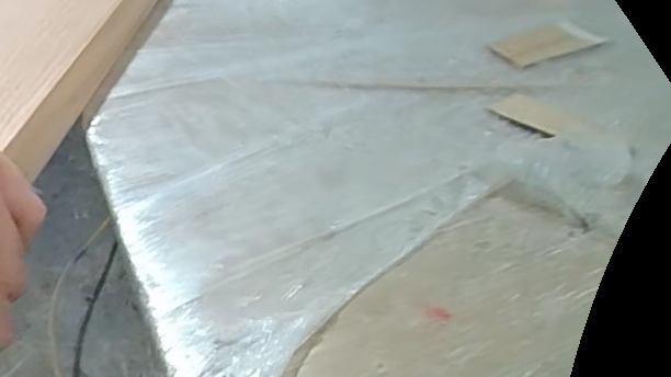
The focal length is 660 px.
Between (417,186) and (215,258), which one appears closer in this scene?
(215,258)

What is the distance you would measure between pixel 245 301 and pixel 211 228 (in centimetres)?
4.3

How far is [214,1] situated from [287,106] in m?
0.158

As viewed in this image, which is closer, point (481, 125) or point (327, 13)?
point (481, 125)

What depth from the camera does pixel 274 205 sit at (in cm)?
27.2

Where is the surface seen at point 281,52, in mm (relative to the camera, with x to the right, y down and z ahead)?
(-32, -80, 385)

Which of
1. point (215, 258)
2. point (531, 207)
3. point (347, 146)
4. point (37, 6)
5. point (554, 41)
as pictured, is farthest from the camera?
point (37, 6)

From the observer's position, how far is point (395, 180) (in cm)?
29.1

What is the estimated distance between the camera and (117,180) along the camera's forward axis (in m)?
0.290

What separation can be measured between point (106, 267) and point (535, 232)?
1.146 meters

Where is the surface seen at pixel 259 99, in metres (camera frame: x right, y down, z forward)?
(-0.040, -0.047, 0.343)

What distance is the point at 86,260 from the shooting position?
1.282m

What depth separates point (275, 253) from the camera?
251 mm

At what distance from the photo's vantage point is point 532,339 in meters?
0.223

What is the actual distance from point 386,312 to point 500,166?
0.094 meters

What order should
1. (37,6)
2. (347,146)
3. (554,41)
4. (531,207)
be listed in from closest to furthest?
(531,207)
(347,146)
(554,41)
(37,6)

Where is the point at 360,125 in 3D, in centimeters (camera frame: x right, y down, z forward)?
(1.2, -3.1, 32.7)

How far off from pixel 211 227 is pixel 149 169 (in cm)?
5.1

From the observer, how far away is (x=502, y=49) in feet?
1.297

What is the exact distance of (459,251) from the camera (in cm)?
25.6

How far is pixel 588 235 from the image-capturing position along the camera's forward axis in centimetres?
26.8

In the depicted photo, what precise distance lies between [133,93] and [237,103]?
0.057m

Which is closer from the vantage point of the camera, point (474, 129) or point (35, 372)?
point (474, 129)
